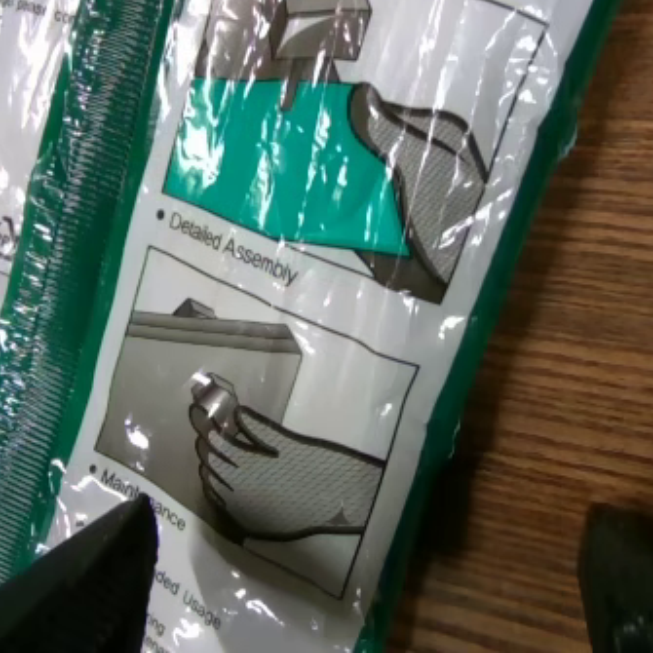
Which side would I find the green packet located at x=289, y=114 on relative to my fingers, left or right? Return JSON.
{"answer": "left"}

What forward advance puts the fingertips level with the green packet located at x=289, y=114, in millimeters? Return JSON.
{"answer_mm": 23}

